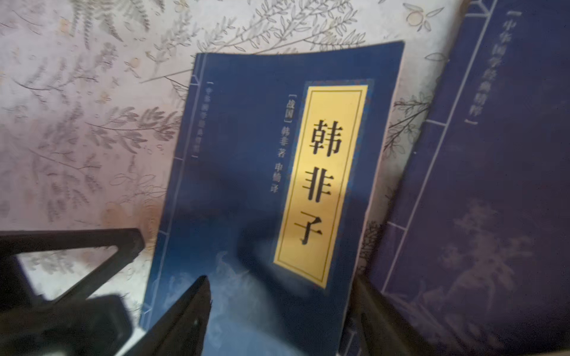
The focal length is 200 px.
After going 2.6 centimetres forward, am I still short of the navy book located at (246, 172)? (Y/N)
Y

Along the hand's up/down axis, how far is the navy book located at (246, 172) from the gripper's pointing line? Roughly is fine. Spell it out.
Three centimetres up

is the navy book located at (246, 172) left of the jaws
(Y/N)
Y

